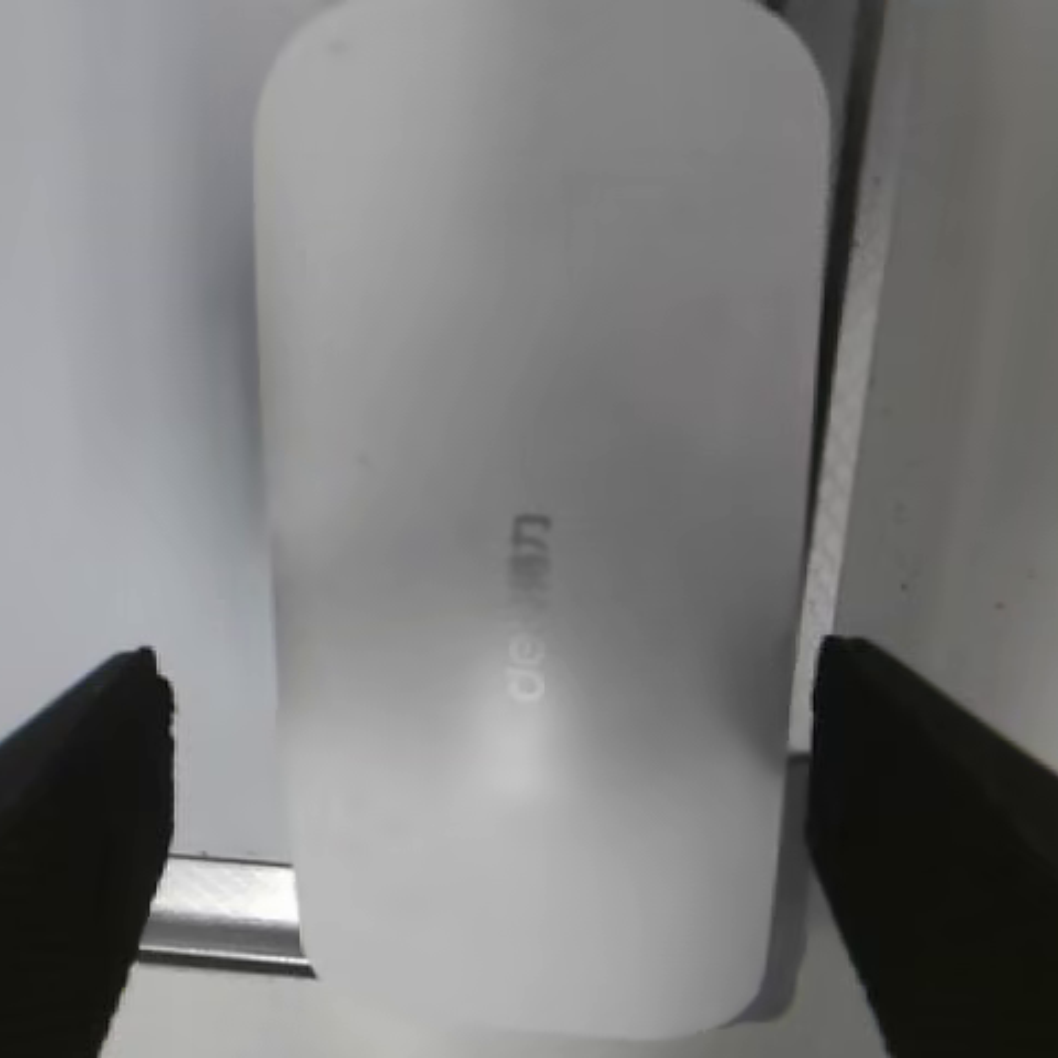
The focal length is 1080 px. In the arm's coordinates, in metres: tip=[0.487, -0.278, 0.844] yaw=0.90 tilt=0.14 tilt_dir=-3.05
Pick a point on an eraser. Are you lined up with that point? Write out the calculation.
Eraser: at (536, 508)
Spot straight below the gripper: (493, 667)
Error right in the image ≈ 0.004 m
Error up in the image ≈ 0.020 m
Image right, in the arm's axes = (cos(yaw), sin(yaw)) = (cos(0.90), sin(0.90)) = (0.622, 0.783)
Image up, in the arm's axes = (-sin(yaw), cos(yaw)) = (-0.783, 0.622)
Move = error right × image right + error up × image up = 0.004 × (0.622, 0.783) + 0.020 × (-0.783, 0.622) = (-0.013, 0.016) m
Target = tip + move = (0.487, -0.278) + (-0.013, 0.016) = (0.474, -0.262) m
Length of the move = √((-0.013)² + 0.016²) = 0.021 m
Lined up (within 0.02 m)? 0.021 ≥ 0.02, so no
